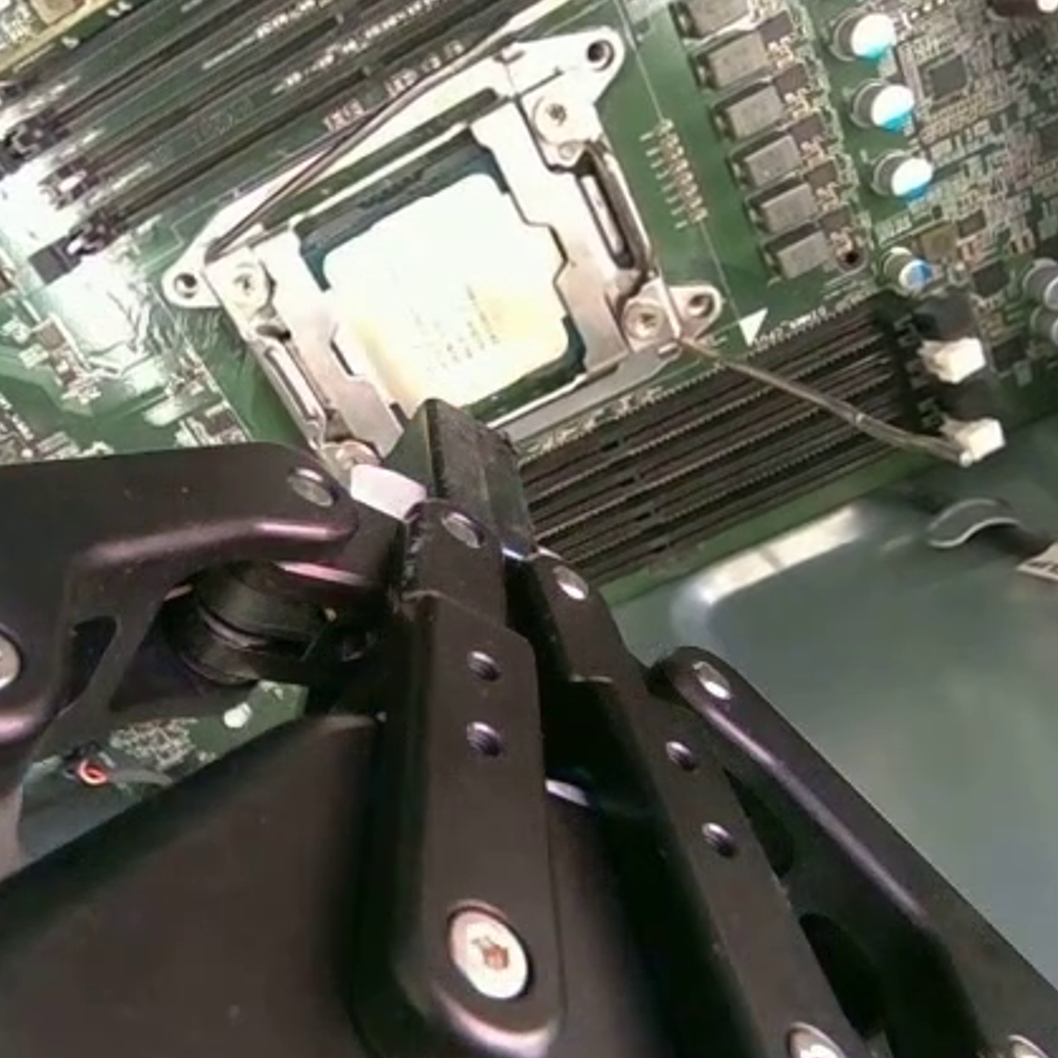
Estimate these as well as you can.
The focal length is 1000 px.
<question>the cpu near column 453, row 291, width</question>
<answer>5 centimeters</answer>
